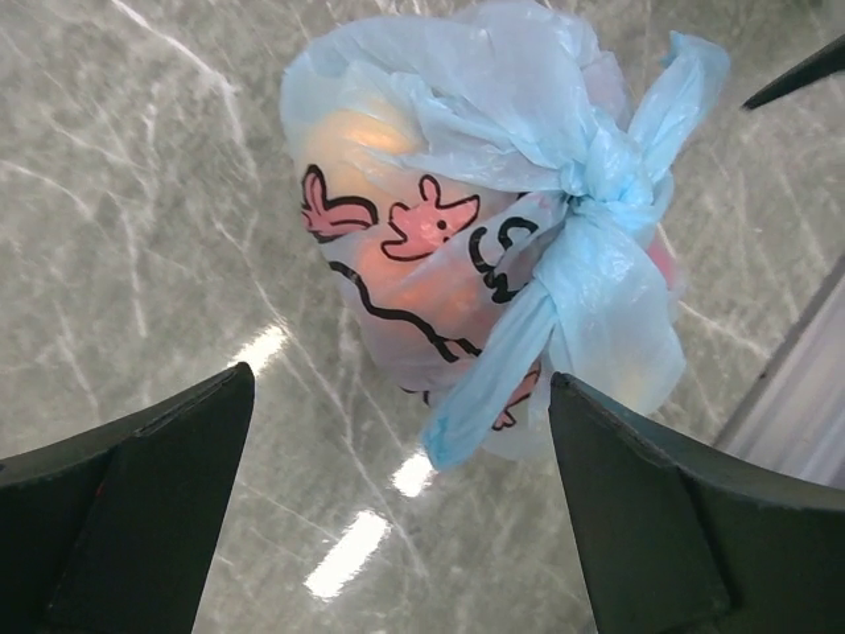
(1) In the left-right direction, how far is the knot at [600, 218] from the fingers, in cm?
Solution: Right: 8.6 centimeters.
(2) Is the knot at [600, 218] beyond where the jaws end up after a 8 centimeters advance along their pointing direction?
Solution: Yes.
